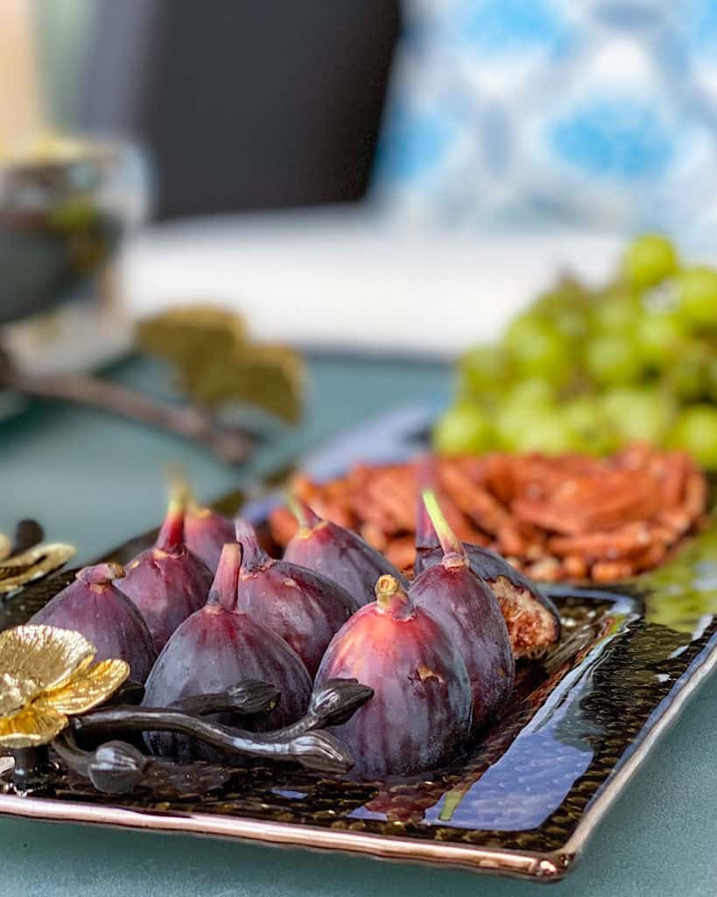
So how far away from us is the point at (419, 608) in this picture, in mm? roughly 521mm
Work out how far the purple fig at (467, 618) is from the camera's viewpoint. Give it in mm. roughly 534mm
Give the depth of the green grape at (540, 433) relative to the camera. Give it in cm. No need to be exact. roughly 88cm
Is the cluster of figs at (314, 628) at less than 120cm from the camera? yep
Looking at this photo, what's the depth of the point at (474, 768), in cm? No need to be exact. roughly 52cm
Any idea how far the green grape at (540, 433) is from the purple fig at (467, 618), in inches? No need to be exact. roughly 14in
